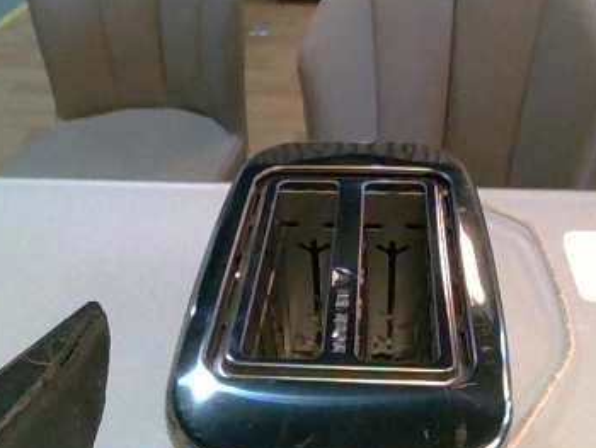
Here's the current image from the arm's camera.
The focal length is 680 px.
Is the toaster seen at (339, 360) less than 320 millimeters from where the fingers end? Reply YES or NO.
YES

